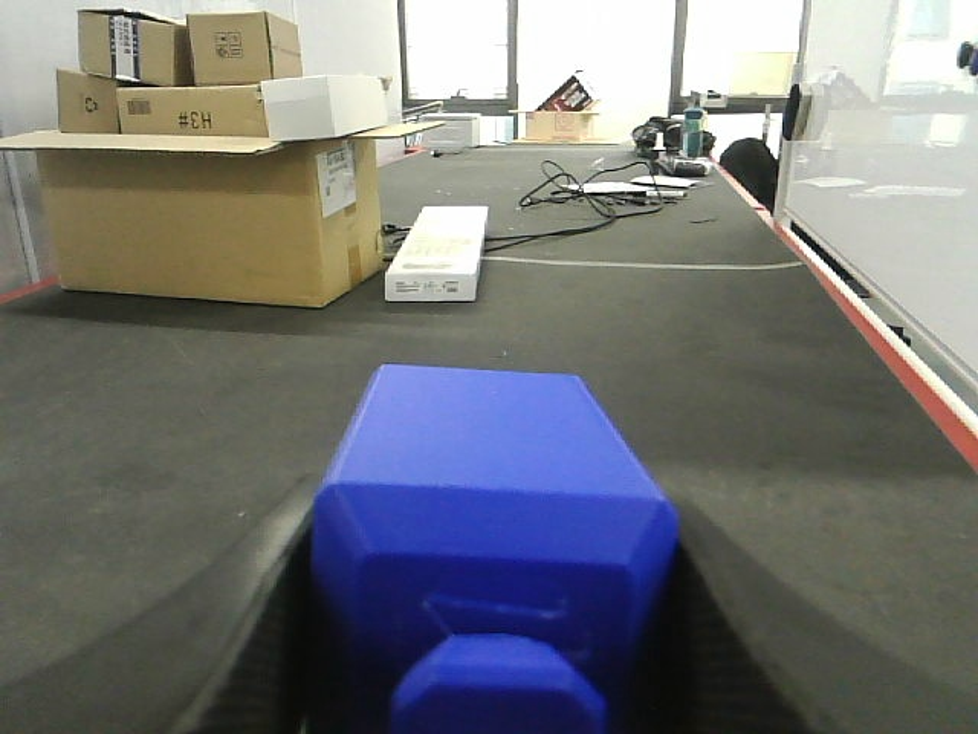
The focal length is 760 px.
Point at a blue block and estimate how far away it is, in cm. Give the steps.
Position in the image: (486, 503)
Edges: (312, 541), (676, 541)
Apparent size = 676 - 312 = 364 px
Actual size ≈ 4.6 cm
Depth = focal length × actual size / apparent size = 760 × 4.6 / 364 = 9.6 cm
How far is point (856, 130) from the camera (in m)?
1.255
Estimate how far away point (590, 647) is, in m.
0.090
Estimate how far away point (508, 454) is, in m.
0.103
